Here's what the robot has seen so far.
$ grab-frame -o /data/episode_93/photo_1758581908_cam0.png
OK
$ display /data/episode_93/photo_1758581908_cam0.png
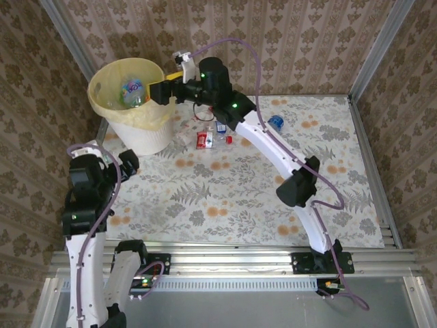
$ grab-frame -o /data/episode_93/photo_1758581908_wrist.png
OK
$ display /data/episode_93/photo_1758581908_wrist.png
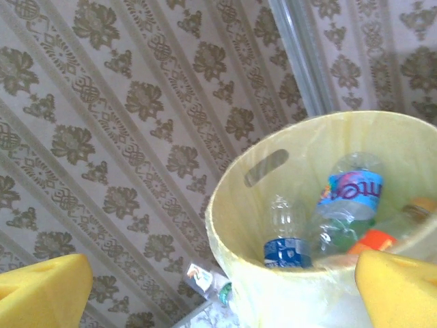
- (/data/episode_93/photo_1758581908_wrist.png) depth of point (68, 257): 8.5 centimeters.
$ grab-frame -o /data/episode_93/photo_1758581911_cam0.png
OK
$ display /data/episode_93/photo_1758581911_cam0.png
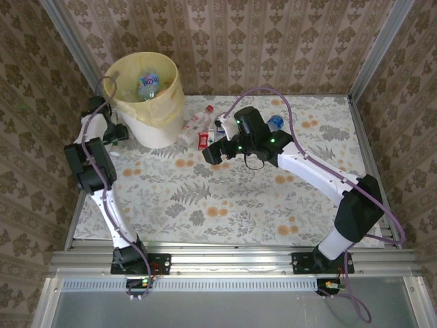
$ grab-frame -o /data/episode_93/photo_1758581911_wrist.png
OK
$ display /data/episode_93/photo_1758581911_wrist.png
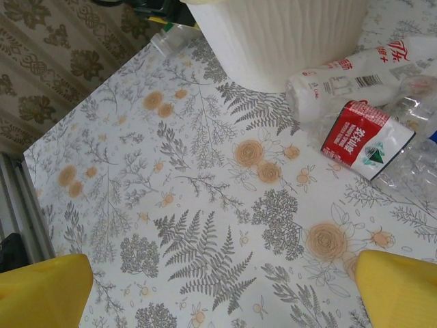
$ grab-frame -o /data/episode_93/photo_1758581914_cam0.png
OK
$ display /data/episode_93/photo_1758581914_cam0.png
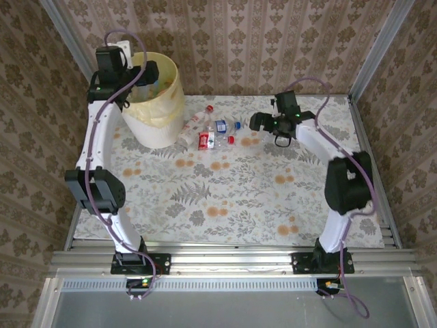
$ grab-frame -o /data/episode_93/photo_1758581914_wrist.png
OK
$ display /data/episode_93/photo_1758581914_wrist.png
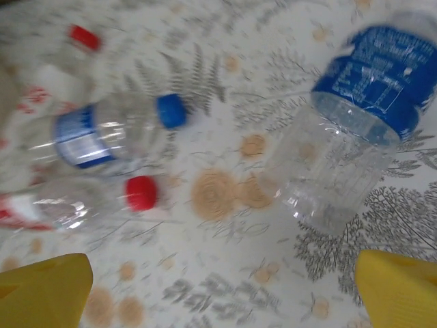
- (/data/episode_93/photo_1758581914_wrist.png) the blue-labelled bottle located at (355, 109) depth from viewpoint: 15.0 centimeters.
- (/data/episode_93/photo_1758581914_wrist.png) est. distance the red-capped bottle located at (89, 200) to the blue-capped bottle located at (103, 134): 7.4 centimeters.
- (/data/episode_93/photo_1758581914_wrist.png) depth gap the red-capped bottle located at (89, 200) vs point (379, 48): 11.4 centimeters.
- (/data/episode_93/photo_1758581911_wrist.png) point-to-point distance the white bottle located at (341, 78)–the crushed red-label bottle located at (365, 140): 10.0 centimeters.
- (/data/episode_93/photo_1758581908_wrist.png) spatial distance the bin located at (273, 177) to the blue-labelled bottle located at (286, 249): 12.6 centimeters.
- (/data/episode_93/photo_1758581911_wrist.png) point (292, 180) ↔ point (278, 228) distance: 6.2 centimeters.
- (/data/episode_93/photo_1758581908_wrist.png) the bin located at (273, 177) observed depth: 43.7 centimeters.
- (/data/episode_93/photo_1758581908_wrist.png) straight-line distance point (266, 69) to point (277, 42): 5.7 centimeters.
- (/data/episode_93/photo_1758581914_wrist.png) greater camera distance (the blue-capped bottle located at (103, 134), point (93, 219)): Point (93, 219).
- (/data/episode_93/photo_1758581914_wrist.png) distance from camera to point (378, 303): 8.2 centimeters.
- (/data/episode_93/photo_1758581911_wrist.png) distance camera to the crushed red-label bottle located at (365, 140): 26.2 centimeters.
